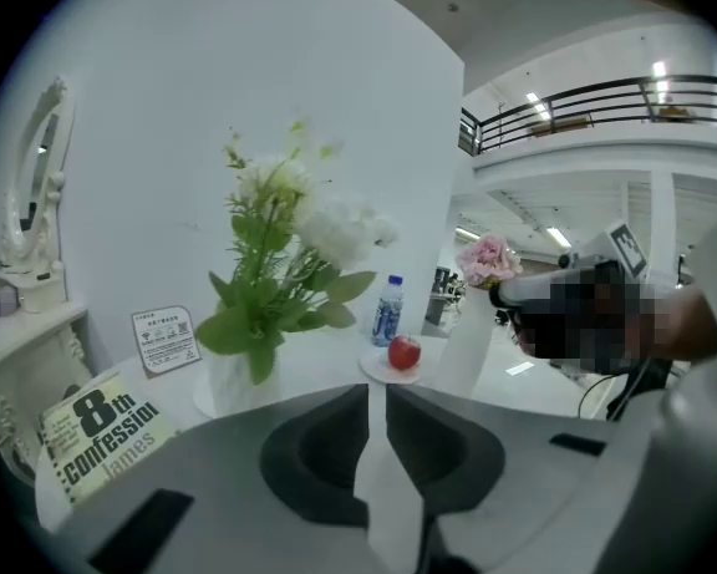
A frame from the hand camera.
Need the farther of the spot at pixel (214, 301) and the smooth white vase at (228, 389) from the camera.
the spot at pixel (214, 301)
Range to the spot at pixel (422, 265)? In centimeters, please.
approximately 65.0 centimetres
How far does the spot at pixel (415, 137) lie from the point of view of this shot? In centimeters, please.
approximately 52.3 centimetres
